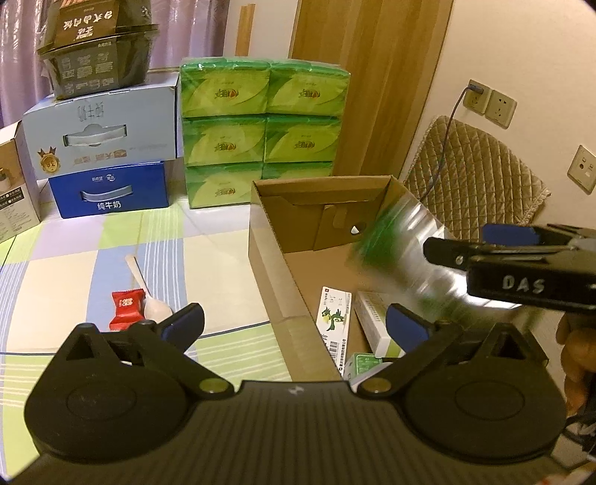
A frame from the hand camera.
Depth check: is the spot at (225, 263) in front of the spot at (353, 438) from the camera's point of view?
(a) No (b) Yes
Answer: a
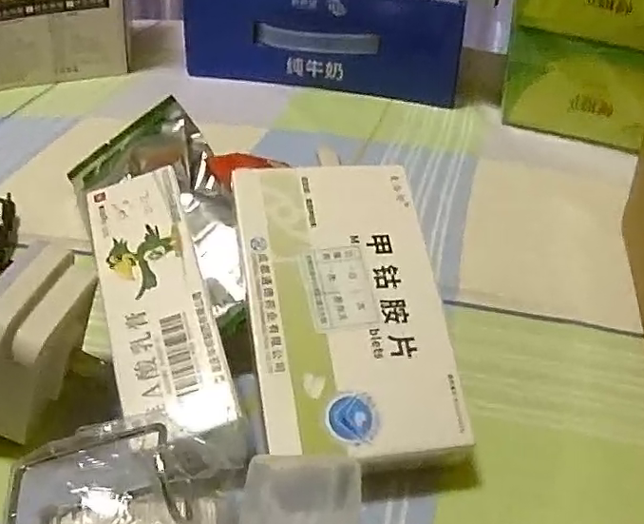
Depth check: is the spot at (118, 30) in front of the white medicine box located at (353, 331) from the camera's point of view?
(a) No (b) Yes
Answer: a
